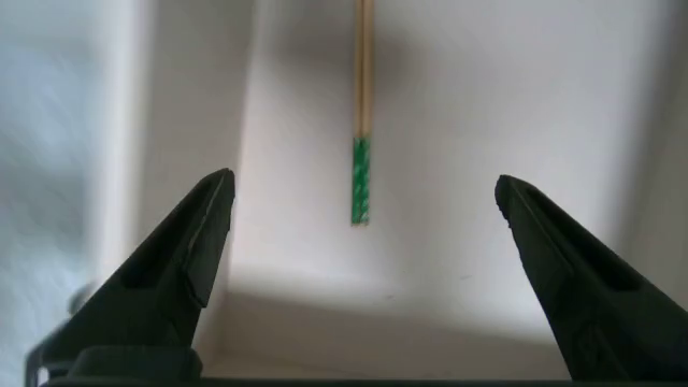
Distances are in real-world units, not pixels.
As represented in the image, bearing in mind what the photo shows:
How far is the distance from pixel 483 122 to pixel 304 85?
0.144 m

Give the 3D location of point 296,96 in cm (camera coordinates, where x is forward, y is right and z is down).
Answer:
(28.4, -3.7, -7.7)

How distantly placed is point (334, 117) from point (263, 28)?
86 mm

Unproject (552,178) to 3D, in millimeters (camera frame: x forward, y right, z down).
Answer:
(276, 165, -10)

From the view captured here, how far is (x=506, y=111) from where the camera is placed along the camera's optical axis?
0.896 feet

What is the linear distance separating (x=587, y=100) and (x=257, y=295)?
31.3 cm

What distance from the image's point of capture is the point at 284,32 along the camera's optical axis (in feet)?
0.889

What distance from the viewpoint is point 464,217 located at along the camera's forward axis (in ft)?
0.957

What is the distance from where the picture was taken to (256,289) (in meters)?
0.319

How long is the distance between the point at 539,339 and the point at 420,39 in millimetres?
265

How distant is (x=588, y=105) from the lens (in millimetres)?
265

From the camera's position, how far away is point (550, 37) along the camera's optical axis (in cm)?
25.8

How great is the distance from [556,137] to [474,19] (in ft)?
0.358

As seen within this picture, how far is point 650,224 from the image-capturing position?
260 millimetres

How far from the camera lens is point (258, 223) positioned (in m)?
0.311

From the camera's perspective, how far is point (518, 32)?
26.0 cm

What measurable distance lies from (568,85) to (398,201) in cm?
15.5

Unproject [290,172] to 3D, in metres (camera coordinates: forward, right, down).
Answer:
(0.300, -0.044, -0.016)
